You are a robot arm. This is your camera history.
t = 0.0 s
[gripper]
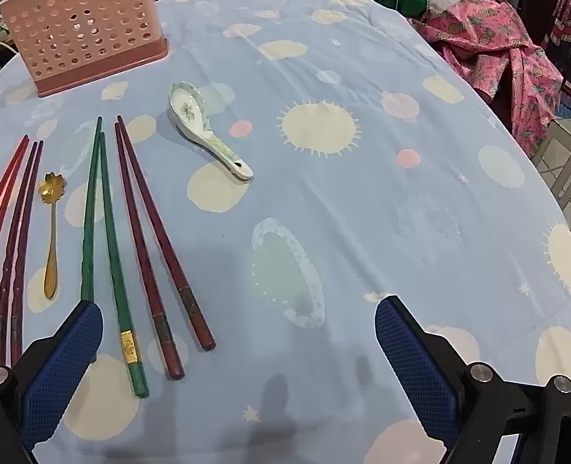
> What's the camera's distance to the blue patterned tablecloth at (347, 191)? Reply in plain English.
It's 229 millimetres away.
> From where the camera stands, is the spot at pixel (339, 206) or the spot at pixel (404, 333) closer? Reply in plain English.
The spot at pixel (404, 333), I think.
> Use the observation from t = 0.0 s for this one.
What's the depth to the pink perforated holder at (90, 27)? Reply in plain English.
Somewhere near 284 millimetres.
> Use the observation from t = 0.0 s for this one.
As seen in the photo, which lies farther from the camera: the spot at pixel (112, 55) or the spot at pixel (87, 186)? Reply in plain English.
The spot at pixel (112, 55) is the more distant one.
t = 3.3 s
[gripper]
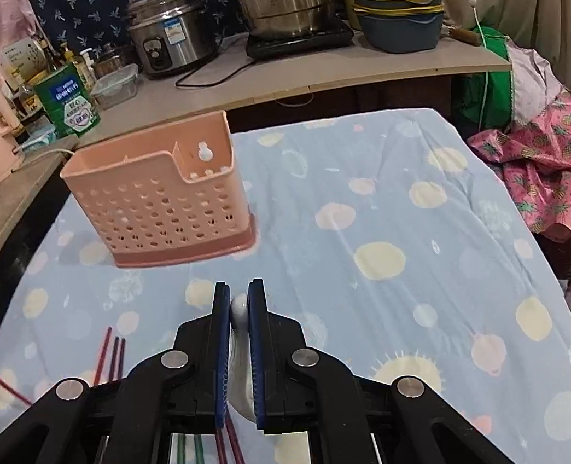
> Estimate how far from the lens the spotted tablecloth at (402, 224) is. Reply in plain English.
That's 370 millimetres.
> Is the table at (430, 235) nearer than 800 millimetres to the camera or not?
Yes
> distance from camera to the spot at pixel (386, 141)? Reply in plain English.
It's roughly 489 millimetres from the lens.
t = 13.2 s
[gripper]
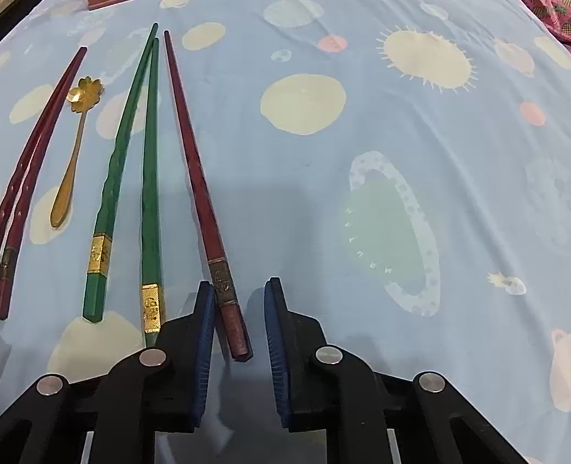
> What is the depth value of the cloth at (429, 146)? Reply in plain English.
It's roughly 151 millimetres from the lens.
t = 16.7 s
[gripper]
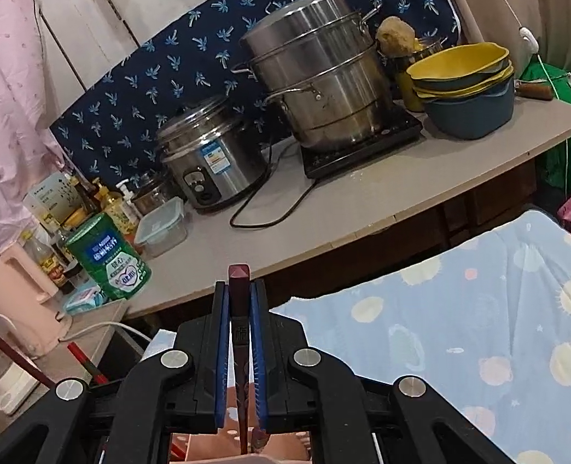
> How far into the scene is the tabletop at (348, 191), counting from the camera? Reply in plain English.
That's 662 millimetres.
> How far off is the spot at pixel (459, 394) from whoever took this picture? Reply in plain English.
It's about 277 millimetres away.
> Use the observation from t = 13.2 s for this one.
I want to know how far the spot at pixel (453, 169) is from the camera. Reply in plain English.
Somewhere near 145 millimetres.
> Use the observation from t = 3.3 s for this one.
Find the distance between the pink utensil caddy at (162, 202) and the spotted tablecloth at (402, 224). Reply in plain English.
Around 263 millimetres.
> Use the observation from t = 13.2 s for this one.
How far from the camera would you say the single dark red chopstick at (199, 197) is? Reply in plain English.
It's 145 millimetres away.
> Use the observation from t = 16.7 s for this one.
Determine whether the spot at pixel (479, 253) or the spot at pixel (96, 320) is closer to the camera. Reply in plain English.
The spot at pixel (479, 253) sits closer.
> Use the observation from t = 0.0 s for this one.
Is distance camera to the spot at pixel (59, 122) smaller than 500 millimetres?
Yes
